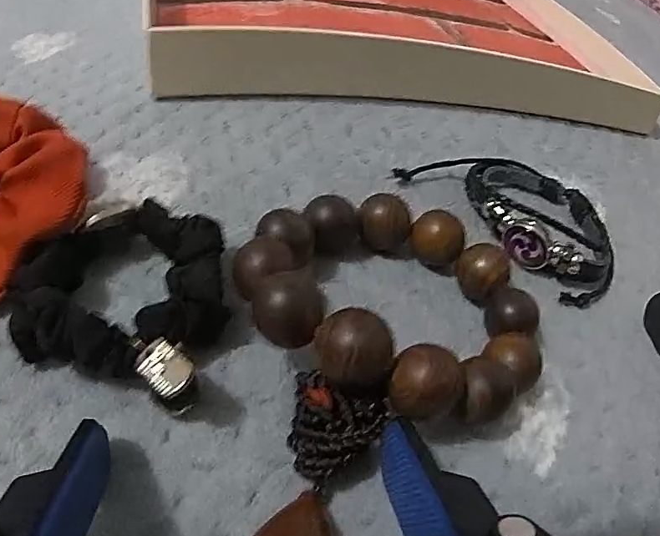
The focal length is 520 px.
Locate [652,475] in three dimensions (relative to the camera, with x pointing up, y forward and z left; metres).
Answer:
(-0.063, 0.134, -0.108)

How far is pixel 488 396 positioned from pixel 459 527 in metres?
0.05

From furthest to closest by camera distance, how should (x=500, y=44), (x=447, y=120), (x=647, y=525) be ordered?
(x=500, y=44) → (x=447, y=120) → (x=647, y=525)

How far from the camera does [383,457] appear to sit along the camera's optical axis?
4.69 inches

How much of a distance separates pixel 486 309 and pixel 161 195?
0.12 metres

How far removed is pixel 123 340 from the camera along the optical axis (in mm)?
119

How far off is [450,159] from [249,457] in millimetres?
160

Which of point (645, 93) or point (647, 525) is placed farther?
point (645, 93)

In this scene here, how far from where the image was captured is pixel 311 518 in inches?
4.29

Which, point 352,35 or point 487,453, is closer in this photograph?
point 487,453

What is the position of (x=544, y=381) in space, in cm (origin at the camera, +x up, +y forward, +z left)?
(-3.5, 15.5, -7.0)

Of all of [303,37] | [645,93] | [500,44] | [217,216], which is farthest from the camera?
[500,44]

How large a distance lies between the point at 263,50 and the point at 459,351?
5.85 inches

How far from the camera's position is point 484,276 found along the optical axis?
0.16m

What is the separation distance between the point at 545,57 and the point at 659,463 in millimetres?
318

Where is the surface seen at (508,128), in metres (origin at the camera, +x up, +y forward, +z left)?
(0.074, 0.258, -0.097)

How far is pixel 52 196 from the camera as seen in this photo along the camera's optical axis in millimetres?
135

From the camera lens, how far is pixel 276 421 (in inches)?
5.11

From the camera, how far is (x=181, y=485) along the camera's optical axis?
0.11 meters

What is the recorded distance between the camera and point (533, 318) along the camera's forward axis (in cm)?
15.4

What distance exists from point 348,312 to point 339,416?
0.03 metres

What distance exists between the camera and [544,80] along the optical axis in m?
0.26

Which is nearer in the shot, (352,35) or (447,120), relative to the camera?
(352,35)
